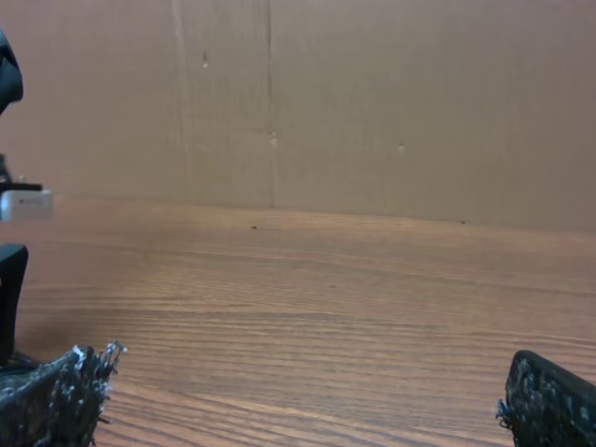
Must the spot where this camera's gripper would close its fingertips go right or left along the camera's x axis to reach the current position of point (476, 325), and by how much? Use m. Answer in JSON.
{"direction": "right", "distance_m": 0.172}

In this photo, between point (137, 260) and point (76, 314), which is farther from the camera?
point (137, 260)

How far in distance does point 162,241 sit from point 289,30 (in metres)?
0.340

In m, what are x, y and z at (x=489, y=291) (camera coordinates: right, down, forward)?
(0.215, 0.076, 0.441)

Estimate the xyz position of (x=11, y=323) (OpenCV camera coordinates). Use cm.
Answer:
(-19.4, 6.8, 27.9)

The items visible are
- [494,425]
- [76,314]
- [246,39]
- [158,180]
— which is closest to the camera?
[494,425]

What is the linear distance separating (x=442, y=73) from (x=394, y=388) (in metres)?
0.411

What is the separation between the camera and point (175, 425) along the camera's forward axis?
0.298m

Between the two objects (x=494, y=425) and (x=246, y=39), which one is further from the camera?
(x=246, y=39)

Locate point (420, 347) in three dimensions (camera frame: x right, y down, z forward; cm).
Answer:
(11.2, 11.3, 36.5)

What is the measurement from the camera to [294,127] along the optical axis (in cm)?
60.5

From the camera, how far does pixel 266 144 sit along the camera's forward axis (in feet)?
2.050

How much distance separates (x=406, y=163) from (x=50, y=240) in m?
0.518

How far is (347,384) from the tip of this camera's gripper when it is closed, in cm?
25.5

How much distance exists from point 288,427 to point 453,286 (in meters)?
0.256

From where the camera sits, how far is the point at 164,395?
0.323m

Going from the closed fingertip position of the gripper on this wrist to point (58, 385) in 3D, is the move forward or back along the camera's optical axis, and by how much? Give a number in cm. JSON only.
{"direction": "back", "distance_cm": 1.9}

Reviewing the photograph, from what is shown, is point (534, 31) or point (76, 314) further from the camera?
point (534, 31)

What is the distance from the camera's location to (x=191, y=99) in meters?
0.622

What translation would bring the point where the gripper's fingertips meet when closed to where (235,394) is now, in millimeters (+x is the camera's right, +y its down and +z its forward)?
(-53, 101, 227)

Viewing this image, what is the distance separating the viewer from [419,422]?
0.964 feet

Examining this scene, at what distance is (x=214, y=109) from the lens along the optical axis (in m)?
0.621

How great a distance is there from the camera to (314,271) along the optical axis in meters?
0.486

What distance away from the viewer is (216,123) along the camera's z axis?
0.628 meters

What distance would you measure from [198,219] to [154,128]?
167mm

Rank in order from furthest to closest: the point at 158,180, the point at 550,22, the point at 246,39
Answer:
the point at 158,180 → the point at 246,39 → the point at 550,22

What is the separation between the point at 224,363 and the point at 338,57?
42.1cm
